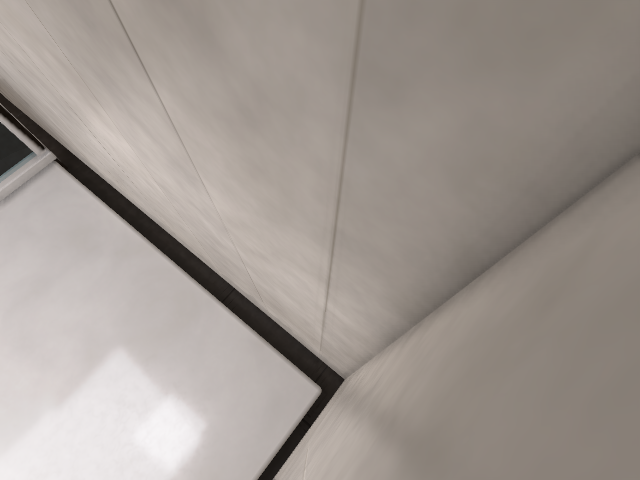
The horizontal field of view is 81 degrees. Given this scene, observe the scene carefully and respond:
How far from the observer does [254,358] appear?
166.8cm

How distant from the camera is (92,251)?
1.858m

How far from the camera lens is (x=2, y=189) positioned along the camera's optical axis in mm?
1928

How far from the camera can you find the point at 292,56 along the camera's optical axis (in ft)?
0.875

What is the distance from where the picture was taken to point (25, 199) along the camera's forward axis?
77.44 inches

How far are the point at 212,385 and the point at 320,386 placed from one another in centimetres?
48.1

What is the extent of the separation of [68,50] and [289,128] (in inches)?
20.88

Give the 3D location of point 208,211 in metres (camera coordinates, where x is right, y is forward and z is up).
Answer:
(-0.260, 0.879, 0.066)

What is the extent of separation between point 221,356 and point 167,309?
0.342 m

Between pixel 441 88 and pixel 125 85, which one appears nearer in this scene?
pixel 441 88

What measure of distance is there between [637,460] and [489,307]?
164mm

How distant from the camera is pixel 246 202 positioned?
618 mm

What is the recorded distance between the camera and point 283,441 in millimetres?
1547

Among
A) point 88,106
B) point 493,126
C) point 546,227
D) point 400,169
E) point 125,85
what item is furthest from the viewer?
point 88,106

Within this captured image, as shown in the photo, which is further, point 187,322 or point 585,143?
point 187,322

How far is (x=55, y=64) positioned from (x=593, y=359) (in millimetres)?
990

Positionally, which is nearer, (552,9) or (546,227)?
(552,9)

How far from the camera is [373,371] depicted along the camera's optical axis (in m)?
0.645

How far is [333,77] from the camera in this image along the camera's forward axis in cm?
25.5

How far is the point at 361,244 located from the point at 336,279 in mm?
185

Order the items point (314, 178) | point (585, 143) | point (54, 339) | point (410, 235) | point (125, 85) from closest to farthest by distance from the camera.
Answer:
point (585, 143) → point (410, 235) → point (314, 178) → point (125, 85) → point (54, 339)

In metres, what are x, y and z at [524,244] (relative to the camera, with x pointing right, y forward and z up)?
(0.134, 0.247, -0.003)

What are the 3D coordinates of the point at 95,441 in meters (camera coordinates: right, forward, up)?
(-0.911, 1.532, -0.817)
